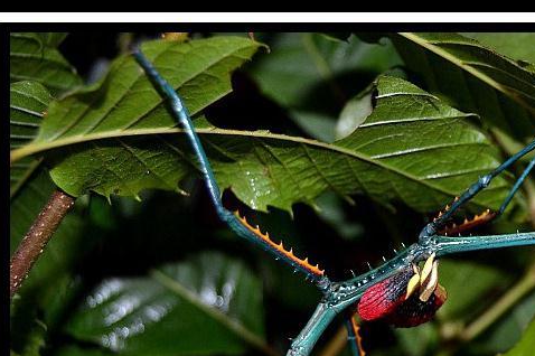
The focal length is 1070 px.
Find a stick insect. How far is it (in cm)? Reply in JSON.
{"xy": [419, 267], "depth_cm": 21.6}
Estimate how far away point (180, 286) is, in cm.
26.2
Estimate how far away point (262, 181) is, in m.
0.21
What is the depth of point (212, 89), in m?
0.19
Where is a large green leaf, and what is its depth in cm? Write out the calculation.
Position in the image: (256, 161)
Edge pixels: (45, 121), (495, 158)
Size in pixels = sqrt((495 - 45)^2 + (158 - 121)^2) = 452 px
True size: about 8.4 cm
Distance = focal length * true size / size in pixels = 1070 * 8.4 / 452 = 19.9 cm
